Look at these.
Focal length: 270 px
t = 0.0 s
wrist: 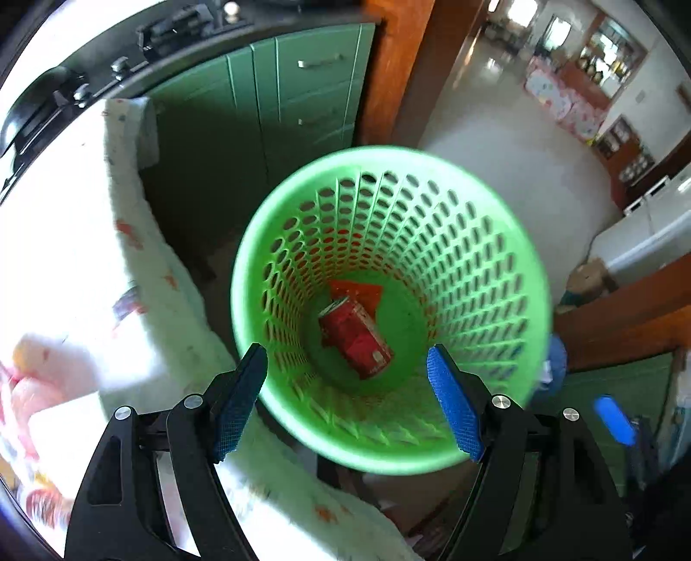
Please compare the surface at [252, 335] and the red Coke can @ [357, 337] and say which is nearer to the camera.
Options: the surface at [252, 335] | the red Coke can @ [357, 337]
the surface at [252, 335]
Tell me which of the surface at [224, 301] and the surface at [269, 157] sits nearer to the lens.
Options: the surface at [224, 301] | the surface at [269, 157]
the surface at [269, 157]
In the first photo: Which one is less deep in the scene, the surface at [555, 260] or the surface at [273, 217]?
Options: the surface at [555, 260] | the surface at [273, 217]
the surface at [273, 217]
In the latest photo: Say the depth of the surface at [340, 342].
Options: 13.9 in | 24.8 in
13.9 in
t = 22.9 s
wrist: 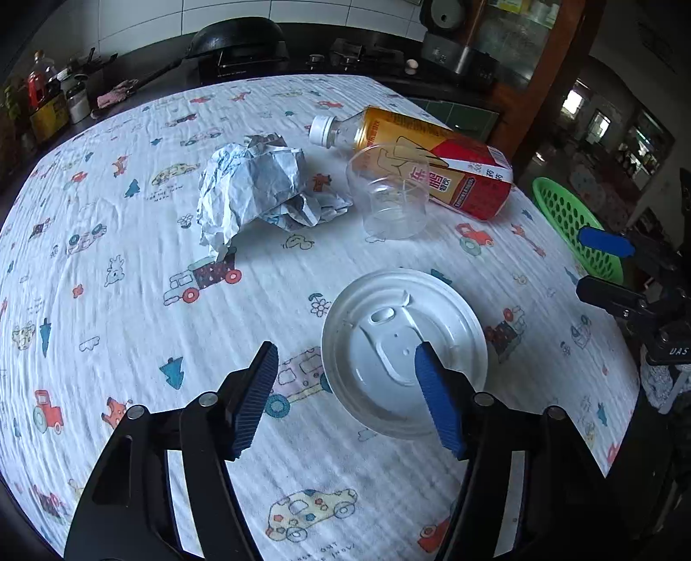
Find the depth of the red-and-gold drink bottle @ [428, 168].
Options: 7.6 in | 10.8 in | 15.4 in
7.6 in
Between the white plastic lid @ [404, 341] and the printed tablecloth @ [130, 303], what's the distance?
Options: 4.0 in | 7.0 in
7.0 in
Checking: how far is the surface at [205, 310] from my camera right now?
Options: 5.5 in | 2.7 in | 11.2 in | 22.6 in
5.5 in
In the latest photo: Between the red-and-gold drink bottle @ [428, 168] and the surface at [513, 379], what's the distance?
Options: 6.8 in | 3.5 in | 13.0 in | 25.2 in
6.8 in
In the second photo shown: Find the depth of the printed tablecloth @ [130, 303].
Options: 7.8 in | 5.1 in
5.1 in
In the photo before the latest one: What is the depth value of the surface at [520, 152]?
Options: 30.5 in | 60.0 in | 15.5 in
60.0 in
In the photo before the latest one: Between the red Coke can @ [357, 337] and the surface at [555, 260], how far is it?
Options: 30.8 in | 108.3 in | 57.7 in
57.7 in
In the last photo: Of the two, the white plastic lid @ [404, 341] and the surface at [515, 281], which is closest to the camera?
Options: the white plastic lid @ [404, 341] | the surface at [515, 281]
the white plastic lid @ [404, 341]
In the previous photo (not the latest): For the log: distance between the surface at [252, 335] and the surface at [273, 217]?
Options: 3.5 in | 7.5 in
3.5 in
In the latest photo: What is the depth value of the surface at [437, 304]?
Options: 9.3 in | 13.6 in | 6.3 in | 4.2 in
6.3 in
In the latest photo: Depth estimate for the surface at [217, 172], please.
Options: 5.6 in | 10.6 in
5.6 in
